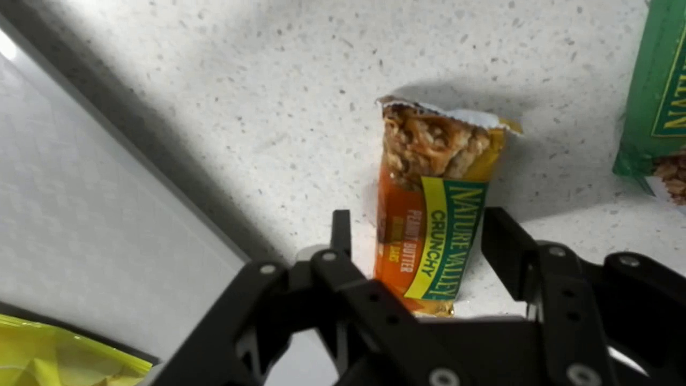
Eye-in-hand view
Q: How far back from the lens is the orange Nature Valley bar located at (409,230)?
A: 160 millimeters
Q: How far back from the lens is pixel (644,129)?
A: 134 millimeters
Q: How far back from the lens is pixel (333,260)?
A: 120 millimeters
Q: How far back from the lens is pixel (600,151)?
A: 159 millimeters
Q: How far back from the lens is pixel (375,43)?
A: 143 millimeters
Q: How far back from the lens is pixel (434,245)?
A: 163 millimeters
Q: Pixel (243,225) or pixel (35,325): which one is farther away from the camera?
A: pixel (35,325)
